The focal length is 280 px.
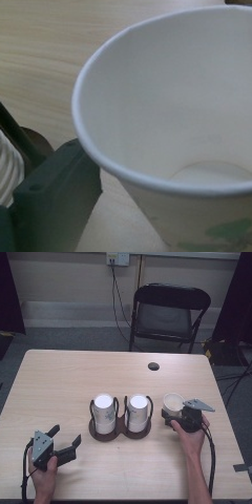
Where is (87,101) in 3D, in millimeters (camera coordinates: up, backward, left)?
(6, -75, 9)

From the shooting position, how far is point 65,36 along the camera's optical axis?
0.29 m

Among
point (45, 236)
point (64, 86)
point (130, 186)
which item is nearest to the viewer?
point (130, 186)

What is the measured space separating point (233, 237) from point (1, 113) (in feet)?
0.36

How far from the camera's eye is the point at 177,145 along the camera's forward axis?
0.11 metres

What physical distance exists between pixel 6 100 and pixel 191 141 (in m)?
0.17

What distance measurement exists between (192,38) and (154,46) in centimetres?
1.5

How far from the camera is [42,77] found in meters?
0.24

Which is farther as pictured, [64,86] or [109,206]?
[64,86]

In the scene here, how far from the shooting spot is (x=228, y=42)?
9.7cm

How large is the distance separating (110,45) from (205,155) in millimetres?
65

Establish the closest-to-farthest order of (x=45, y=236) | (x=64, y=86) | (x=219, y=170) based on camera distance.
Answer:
1. (x=45, y=236)
2. (x=219, y=170)
3. (x=64, y=86)

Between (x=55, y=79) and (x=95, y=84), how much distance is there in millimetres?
162

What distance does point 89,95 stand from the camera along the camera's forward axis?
3.08 inches

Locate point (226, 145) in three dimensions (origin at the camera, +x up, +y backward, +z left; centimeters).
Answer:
(-0.8, -11.3, -4.3)

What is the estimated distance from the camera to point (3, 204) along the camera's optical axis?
0.14 meters

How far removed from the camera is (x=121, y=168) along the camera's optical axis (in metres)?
0.05

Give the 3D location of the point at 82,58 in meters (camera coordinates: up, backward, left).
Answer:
(0.058, -0.252, 0.036)

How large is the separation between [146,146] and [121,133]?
0.054ft

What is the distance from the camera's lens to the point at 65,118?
0.20 m

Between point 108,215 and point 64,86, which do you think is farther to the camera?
point 64,86

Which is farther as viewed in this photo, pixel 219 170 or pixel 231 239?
pixel 219 170

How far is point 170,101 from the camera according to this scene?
110 millimetres
